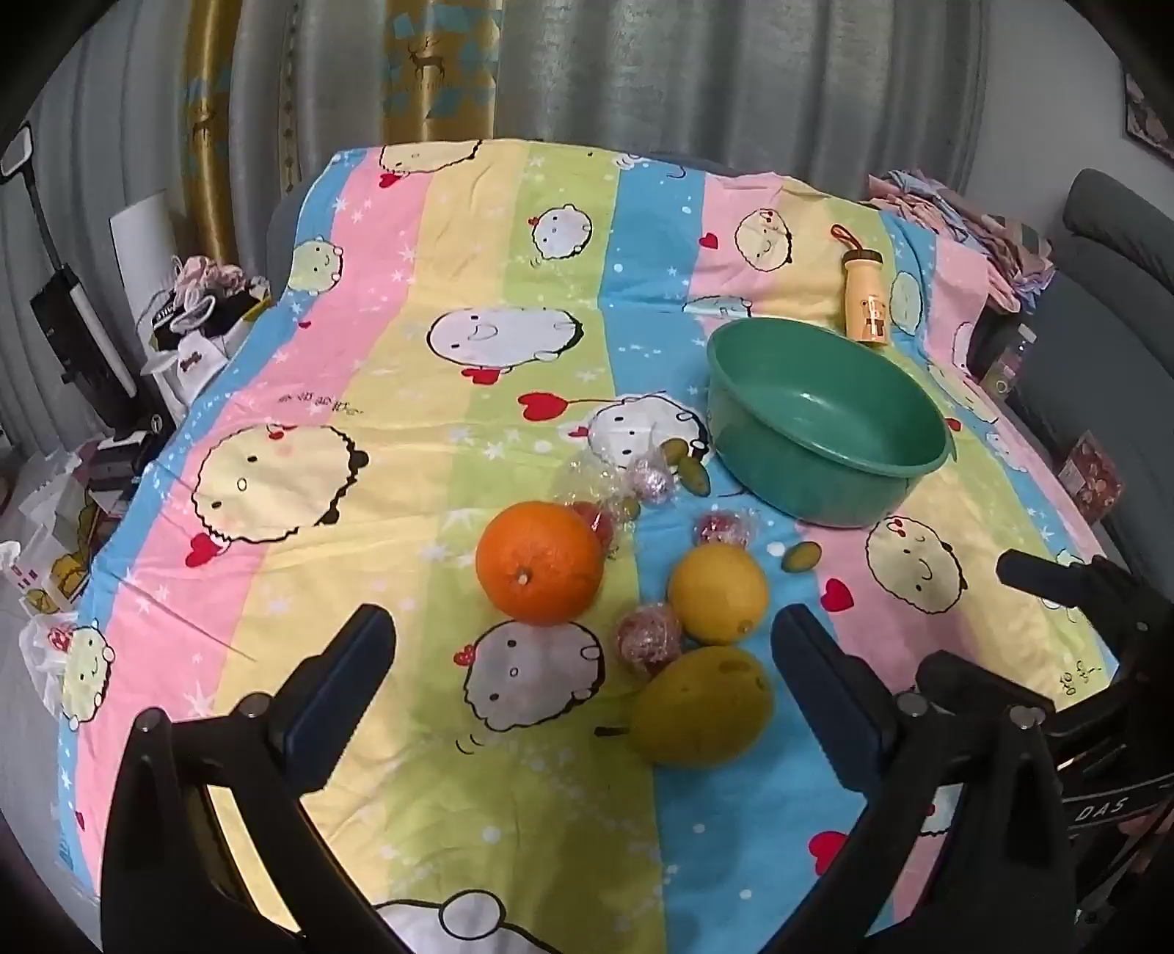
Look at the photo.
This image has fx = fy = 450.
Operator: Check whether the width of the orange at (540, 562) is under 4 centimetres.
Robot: no
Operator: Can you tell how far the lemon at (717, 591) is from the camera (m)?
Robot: It's 0.206 metres away.
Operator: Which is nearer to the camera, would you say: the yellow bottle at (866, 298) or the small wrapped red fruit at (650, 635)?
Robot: Should be the small wrapped red fruit.
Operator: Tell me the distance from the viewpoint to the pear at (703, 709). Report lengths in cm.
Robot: 15.8 centimetres or so.
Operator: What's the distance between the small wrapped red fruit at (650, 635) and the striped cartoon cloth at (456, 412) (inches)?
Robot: Around 9.5 inches, point to point.
